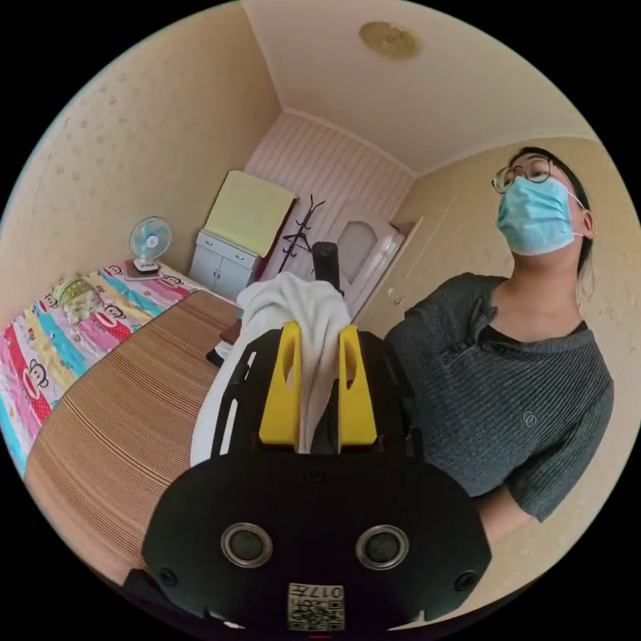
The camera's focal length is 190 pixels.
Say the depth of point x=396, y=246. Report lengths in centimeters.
I'd estimate 263.9 centimeters.
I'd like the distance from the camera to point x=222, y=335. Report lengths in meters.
0.922 meters or so.
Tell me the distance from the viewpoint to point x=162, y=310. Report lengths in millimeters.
960 millimeters or so.
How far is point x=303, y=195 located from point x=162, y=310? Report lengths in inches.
About 92.7 inches.
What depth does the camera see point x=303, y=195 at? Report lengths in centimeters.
The camera is 230.9 centimeters from point x=303, y=195.
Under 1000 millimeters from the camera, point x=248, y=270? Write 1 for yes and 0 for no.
0
